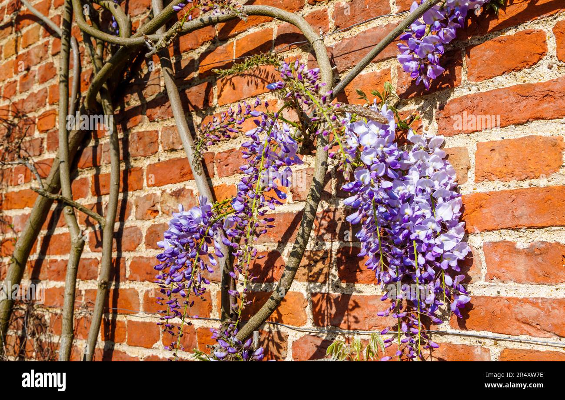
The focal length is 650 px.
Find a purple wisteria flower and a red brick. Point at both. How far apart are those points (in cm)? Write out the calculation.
Purple wisteria flower: at (408, 224), depth ≈ 97.9 cm
Red brick: at (506, 55), depth ≈ 98.4 cm
Offset across the image ≈ 29.4 cm
Depth offset = 98.4 - 97.9 = 0.5 cm
Distance = √(offset across the image² + depth offset²) = √(29.4² + 0.5²) = 29.4 cm
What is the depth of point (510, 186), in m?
0.962
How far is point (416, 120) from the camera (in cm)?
105.1
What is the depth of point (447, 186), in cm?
99.3
